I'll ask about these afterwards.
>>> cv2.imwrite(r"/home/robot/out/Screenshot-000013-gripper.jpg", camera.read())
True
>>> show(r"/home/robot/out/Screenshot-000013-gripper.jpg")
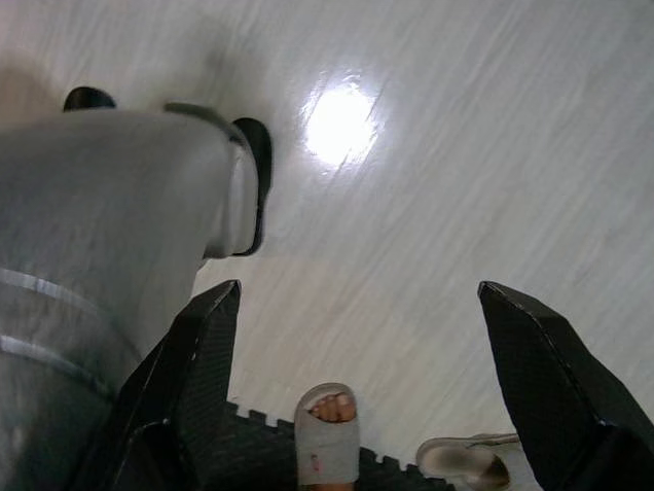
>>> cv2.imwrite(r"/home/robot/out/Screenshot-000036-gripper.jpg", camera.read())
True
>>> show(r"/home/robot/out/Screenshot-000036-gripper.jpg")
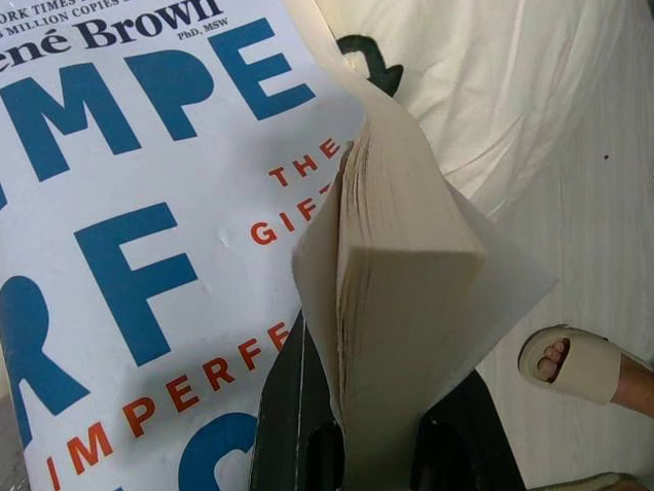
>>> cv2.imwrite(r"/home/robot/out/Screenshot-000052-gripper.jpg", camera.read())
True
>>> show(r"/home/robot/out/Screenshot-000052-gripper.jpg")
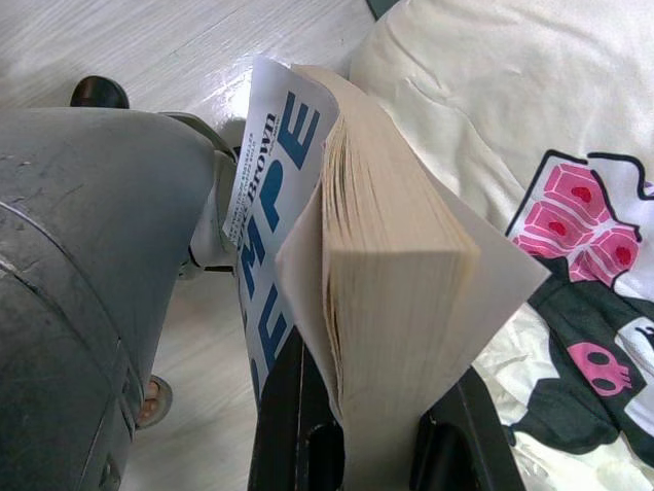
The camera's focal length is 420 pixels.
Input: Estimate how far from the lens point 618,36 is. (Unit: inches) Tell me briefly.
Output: Its depth is about 7.9 in.
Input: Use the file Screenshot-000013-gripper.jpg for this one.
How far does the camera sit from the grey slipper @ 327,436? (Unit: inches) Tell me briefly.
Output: Approximately 26.3 in.
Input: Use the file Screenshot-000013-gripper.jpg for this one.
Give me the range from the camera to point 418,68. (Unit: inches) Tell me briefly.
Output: Point 418,68 sits about 20.6 in away.
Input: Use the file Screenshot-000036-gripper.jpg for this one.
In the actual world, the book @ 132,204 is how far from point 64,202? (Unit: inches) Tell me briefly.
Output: Approximately 0.7 in.
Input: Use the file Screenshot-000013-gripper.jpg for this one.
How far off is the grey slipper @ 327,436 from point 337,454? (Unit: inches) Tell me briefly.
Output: It comes to 1.5 in.
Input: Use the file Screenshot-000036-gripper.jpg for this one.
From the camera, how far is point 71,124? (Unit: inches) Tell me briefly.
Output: About 4.6 in.
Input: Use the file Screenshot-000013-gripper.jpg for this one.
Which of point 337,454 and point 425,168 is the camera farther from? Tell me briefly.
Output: I think point 337,454.
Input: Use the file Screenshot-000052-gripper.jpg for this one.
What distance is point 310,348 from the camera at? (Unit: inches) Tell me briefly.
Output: 2.5 in from the camera.
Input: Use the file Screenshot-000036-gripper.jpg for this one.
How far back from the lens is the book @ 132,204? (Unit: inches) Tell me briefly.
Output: Its depth is about 4.4 in.
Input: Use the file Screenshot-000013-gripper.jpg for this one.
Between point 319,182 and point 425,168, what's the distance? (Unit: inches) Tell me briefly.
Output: About 5.7 in.
